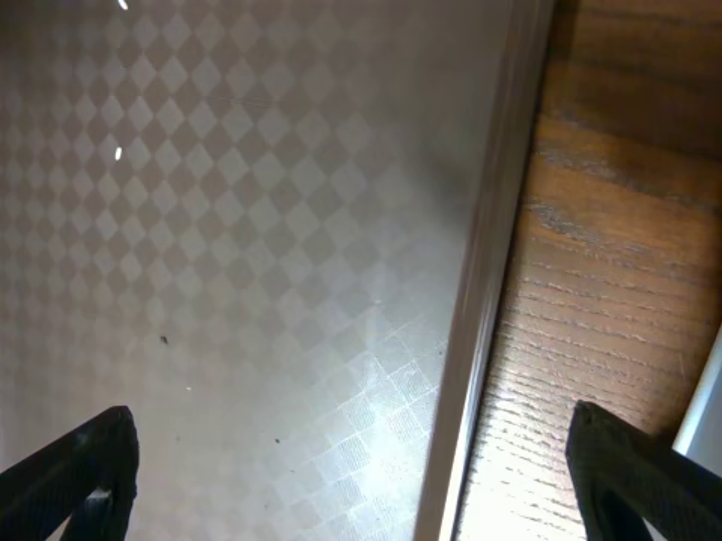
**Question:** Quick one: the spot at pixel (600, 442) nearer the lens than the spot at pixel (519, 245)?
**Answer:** yes

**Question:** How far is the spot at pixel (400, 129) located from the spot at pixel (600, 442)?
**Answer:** About 120 mm, straight-line.

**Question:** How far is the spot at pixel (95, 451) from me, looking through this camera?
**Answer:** Somewhere near 87 mm.

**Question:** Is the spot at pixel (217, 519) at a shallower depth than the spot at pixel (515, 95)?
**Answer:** no

